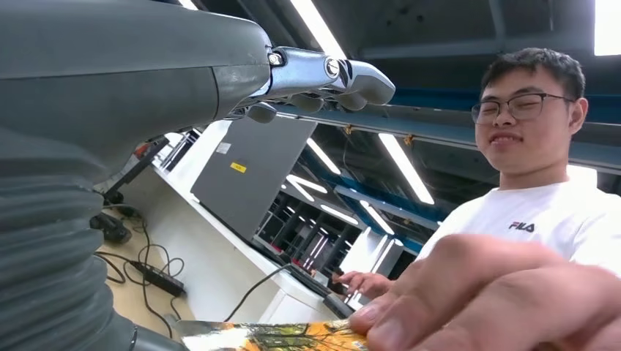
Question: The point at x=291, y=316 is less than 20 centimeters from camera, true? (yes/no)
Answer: No.

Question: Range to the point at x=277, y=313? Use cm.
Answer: The point at x=277, y=313 sits about 41.6 centimeters away.

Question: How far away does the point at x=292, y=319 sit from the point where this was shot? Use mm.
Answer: 431 millimeters, roughly.

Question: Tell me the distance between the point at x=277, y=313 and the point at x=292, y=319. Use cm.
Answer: Just about 2.9 centimeters.

